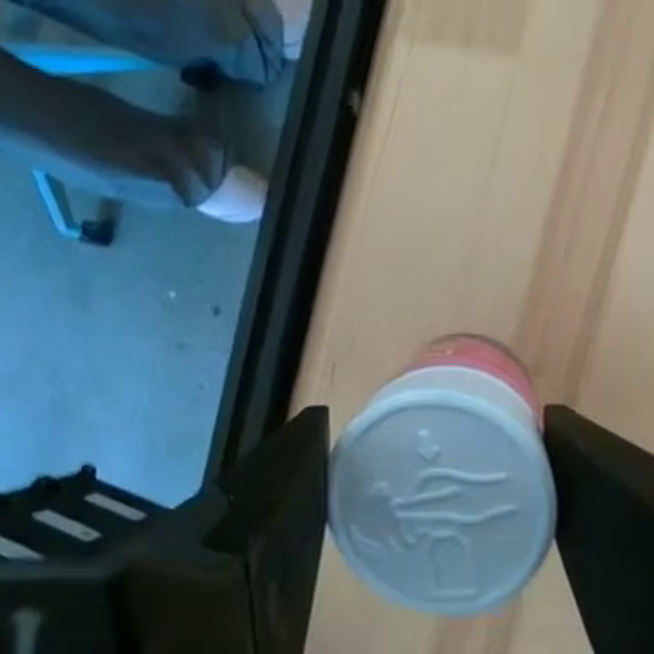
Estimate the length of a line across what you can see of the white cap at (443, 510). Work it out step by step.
Actual size ≈ 3.6 cm
Edge pixels: (407, 387), (474, 613)
Size in the image = √((474 - 407)² + (613 - 387)²) = 236 px
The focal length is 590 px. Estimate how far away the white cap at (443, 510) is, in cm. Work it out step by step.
Depth = focal length × actual size / size in the image = 590 × 3.6 / 236 = 9.0 cm
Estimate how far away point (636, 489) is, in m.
0.073
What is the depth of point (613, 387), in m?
0.191
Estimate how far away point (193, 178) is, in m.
1.077
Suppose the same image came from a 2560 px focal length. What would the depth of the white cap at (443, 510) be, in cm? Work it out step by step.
Depth = focal length × actual size / size in the image = 2560 × 3.6 / 236 = 39.1 cm
